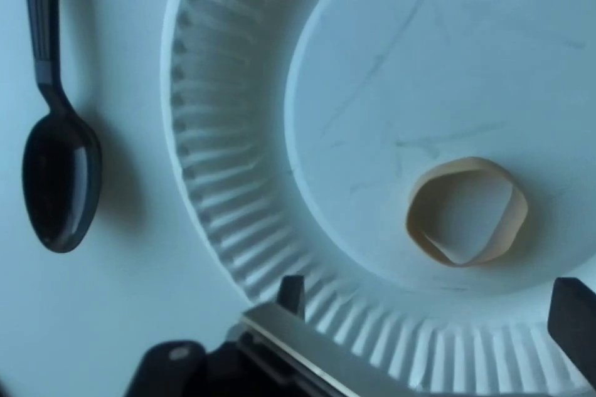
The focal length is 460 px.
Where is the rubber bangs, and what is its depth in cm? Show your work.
Pixel: (511, 229)
Opposite edges: (416, 183), (514, 240)
Span in pixels = √((514 - 416)² + (240 - 183)²) = 113 px
Real span ≈ 4.4 cm
Depth = focal length · real span / span in pixels = 460 · 4.4 / 113 = 17.9 cm
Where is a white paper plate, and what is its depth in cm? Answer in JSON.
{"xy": [214, 169], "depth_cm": 18.3}
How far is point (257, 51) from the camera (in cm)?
16.9
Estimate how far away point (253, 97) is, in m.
0.17
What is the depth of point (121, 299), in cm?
21.8
